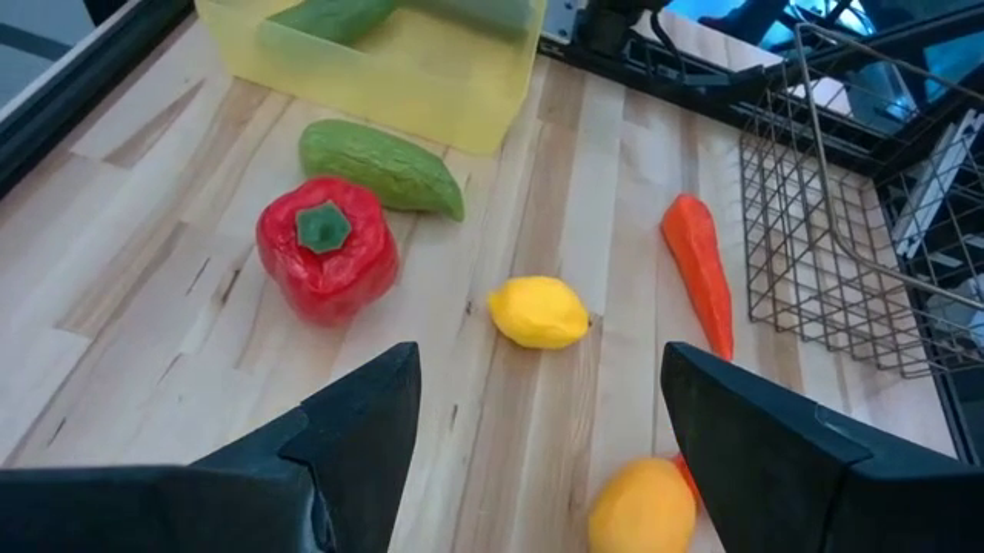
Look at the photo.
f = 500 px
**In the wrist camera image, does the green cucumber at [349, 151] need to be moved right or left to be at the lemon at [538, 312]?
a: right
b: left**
a

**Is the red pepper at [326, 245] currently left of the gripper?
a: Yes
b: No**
a

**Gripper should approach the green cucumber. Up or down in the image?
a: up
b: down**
a

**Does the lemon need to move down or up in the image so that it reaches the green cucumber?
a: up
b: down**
a

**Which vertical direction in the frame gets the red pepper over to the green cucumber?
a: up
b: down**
a

